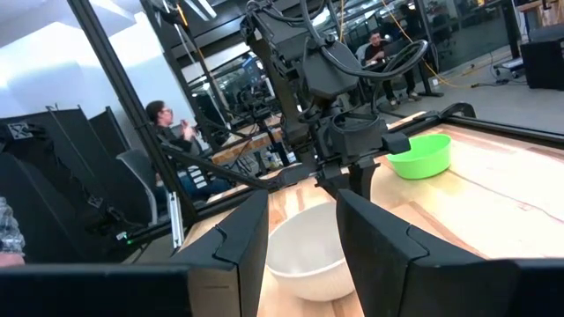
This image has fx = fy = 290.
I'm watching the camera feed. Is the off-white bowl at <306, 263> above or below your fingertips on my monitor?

below

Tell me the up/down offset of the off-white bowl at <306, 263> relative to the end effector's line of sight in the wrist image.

down: 22.1 cm

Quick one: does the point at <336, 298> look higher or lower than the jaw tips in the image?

lower

